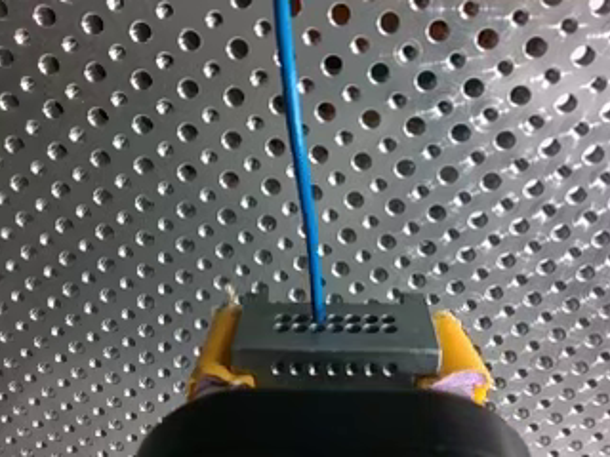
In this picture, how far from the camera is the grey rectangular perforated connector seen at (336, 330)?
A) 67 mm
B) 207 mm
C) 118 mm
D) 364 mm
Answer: C
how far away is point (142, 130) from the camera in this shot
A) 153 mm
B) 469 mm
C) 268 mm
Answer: C
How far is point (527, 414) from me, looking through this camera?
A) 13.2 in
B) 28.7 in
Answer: A
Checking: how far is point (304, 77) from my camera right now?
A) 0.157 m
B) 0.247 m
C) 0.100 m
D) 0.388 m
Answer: B
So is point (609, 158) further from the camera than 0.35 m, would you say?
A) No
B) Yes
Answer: A
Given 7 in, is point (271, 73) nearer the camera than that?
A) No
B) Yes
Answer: A
